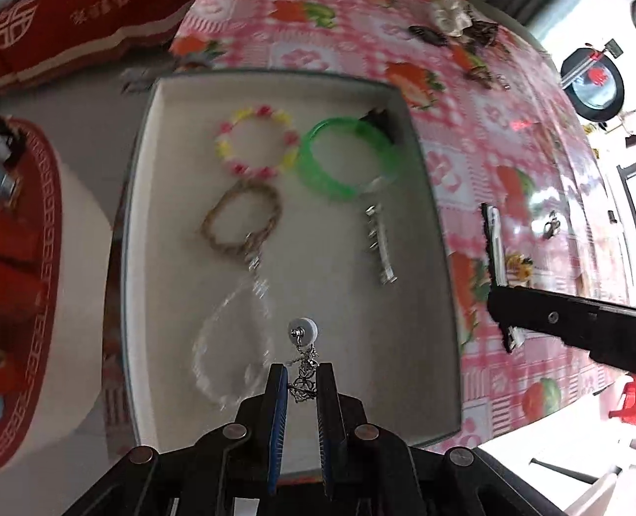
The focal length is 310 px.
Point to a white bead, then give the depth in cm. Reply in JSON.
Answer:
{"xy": [303, 333], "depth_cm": 12.6}

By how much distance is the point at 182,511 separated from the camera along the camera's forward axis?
0.133 ft

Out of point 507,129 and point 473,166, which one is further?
point 507,129

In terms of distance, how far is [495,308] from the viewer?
5.17 inches

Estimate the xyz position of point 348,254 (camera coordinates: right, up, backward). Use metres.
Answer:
(0.021, 0.003, -0.215)

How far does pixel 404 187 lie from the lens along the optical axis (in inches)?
9.44

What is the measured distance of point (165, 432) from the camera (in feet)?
0.511

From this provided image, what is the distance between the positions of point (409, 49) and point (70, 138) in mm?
1005

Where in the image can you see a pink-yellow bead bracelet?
(256, 142)

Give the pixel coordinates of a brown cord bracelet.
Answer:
[243,219]

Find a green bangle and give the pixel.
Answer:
(351, 162)

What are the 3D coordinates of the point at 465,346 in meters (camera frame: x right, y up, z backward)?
(0.125, -0.071, -0.228)

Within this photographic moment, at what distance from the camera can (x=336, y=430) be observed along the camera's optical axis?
0.077 metres

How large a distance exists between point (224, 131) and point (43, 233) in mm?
384

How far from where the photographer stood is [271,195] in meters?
0.212

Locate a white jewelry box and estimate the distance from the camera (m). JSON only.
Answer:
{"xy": [136, 234], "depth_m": 0.170}

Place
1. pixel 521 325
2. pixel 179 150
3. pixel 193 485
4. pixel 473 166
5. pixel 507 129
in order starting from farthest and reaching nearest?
pixel 507 129 > pixel 473 166 > pixel 179 150 > pixel 521 325 > pixel 193 485

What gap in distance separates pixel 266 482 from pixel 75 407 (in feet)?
1.721

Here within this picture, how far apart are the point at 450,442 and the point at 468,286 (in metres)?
0.134

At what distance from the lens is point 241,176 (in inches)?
8.30

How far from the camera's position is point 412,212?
0.766 ft

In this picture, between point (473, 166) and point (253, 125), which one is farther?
point (473, 166)

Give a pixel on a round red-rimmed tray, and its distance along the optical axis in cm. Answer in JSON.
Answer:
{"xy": [47, 234], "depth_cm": 34.0}
